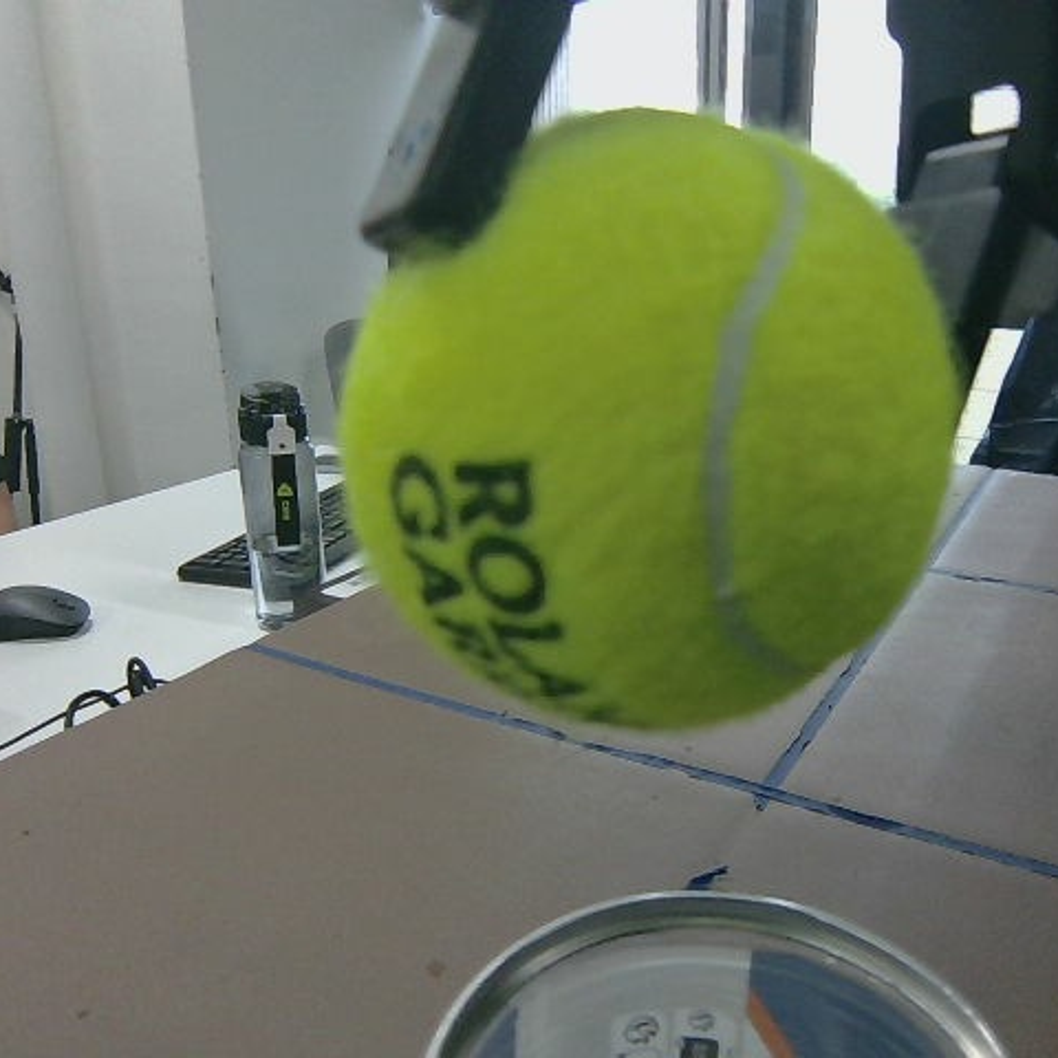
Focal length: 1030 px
Planning a pinch grasp: is the ball narrower than the 10 centimeters finger gap? (yes/no) -> yes
